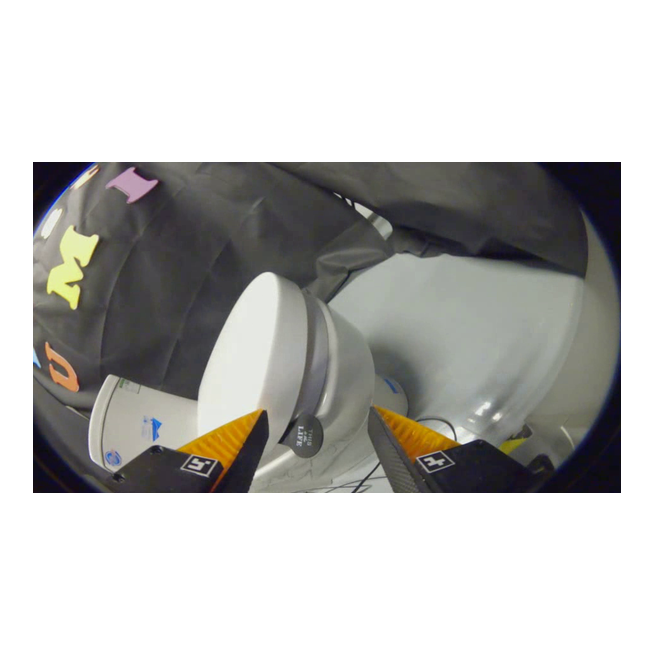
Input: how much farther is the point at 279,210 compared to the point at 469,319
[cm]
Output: 31.7 cm
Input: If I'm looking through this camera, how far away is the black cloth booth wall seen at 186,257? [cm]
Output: 68.4 cm
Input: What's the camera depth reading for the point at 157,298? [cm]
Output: 67.6 cm
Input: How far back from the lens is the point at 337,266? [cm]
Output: 100.2 cm
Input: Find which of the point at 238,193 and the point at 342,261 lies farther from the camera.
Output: the point at 342,261
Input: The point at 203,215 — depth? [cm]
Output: 62.3 cm
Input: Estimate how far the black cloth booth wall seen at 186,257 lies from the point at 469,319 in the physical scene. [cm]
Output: 106.2 cm
